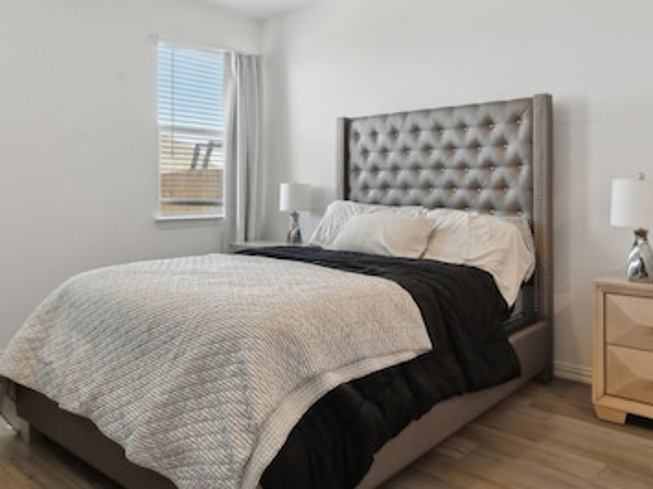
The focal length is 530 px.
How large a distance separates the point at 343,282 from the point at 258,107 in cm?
312

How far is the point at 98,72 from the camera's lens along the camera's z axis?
397 cm

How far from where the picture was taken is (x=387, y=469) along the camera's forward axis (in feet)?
6.78

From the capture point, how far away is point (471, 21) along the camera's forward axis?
3494 millimetres

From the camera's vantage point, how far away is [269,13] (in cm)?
484

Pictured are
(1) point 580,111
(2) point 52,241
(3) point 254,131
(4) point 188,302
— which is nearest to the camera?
(4) point 188,302

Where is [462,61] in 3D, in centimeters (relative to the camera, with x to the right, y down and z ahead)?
(95, -128, 356)

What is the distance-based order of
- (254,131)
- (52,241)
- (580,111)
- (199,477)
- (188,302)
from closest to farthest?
1. (199,477)
2. (188,302)
3. (580,111)
4. (52,241)
5. (254,131)

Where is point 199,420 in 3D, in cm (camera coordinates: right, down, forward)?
(-37, 52, 169)

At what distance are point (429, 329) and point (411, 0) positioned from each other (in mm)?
2671

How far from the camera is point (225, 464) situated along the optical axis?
1.59 m

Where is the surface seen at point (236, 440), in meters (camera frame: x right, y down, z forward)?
(-0.25, 0.54, 1.58)

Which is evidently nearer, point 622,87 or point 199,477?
point 199,477

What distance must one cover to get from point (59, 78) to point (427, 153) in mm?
2657

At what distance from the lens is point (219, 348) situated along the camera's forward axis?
67.2 inches

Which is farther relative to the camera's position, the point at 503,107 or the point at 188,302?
the point at 503,107

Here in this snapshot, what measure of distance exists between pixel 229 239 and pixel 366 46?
2.08 metres

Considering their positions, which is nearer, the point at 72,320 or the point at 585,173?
the point at 72,320

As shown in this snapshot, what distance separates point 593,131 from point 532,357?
1359mm

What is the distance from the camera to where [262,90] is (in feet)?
16.4

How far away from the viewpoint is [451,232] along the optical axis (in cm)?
317

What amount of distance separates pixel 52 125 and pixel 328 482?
127 inches

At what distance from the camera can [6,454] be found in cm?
247
